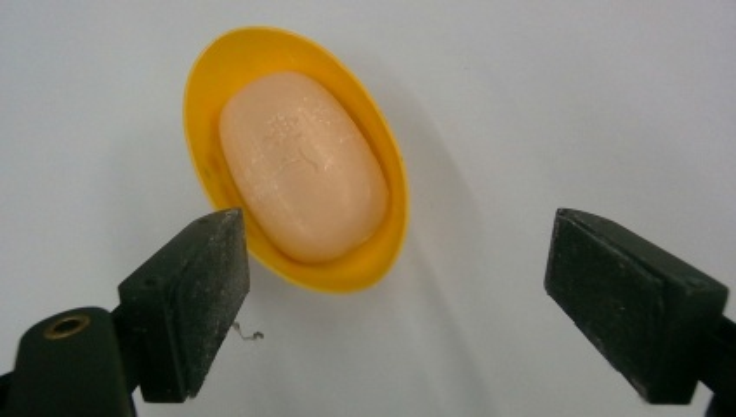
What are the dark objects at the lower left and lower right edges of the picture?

They are the fingers of the gripper.

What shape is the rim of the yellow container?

The rim is oval.

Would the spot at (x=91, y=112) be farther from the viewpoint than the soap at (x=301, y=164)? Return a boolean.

true

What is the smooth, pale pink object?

It looks like a bar of soap.

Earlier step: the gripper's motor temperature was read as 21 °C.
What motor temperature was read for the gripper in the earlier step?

The motor temperature was read as 21 °C.

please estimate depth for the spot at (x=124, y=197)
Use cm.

20.9 cm.

